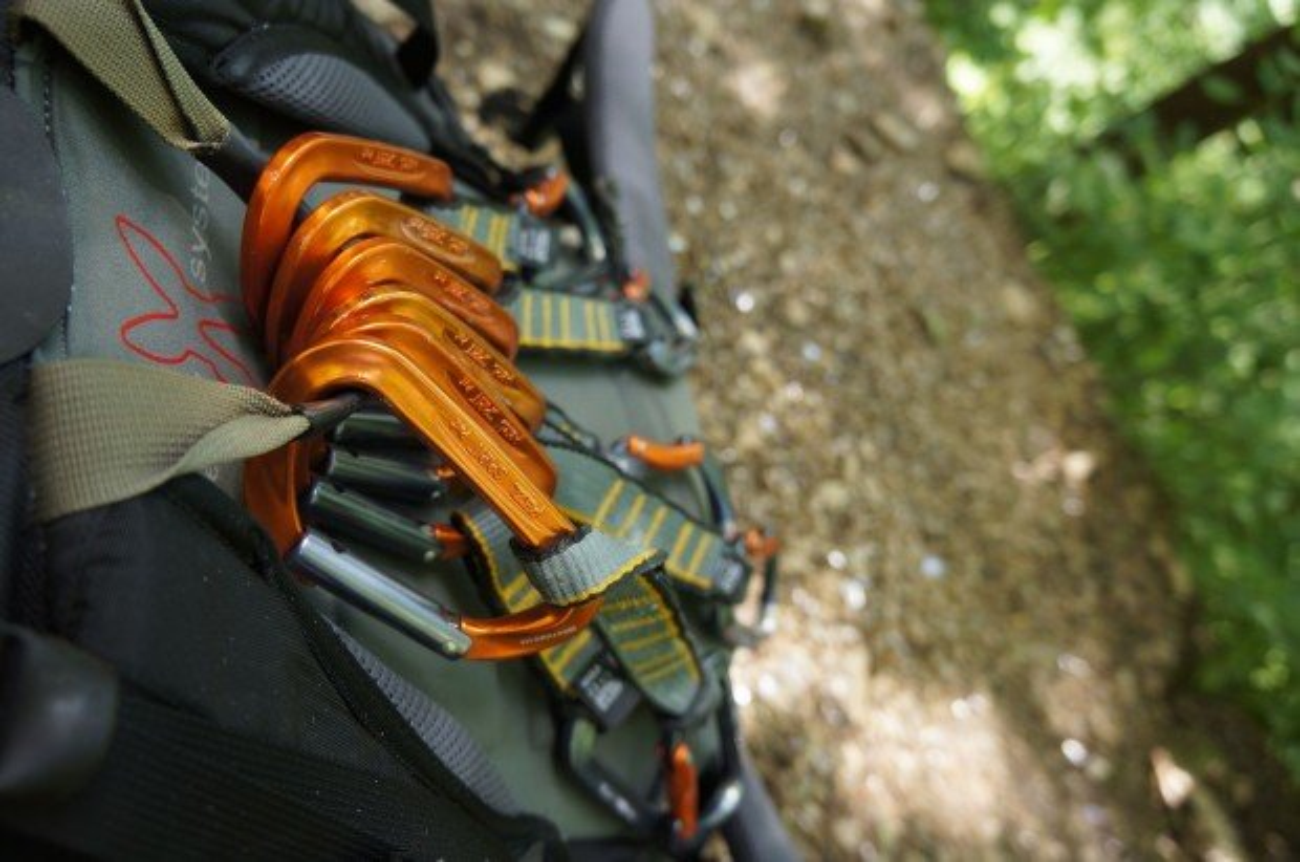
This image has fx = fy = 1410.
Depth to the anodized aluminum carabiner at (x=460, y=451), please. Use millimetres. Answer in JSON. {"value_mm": 340}
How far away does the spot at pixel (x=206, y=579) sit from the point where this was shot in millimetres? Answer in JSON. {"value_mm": 294}
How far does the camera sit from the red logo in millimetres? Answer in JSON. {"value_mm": 358}
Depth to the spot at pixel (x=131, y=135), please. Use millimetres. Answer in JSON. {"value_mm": 363}
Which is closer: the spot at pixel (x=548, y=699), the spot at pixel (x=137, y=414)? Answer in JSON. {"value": "spot at pixel (x=137, y=414)"}
